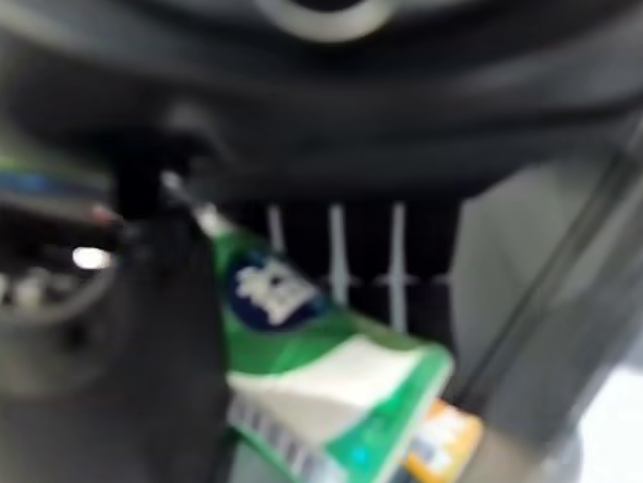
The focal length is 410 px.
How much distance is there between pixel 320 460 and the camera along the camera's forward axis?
78mm

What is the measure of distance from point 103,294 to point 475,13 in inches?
2.41

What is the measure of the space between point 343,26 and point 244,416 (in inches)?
2.80

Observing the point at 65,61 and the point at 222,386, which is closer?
the point at 65,61

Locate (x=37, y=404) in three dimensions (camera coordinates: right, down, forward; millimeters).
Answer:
(-41, 24, 63)

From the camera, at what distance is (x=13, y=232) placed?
0.067 metres

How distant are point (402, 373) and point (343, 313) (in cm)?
2.0

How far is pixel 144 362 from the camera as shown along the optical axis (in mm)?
68

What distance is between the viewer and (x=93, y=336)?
63mm

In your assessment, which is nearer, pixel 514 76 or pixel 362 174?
pixel 514 76

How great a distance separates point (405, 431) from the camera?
78mm

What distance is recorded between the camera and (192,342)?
0.245ft

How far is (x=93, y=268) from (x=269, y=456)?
49 millimetres

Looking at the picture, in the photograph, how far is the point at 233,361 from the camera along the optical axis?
0.086 meters

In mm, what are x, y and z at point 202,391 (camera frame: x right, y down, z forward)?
(-22, 28, 77)

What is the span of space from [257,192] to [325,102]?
2.8cm

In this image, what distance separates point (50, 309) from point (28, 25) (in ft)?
0.115

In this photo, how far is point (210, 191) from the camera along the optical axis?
79mm

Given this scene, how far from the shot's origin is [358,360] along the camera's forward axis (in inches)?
3.37

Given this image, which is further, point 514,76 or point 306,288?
point 306,288

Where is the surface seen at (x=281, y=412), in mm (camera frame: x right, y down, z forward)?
(-8, 35, 82)
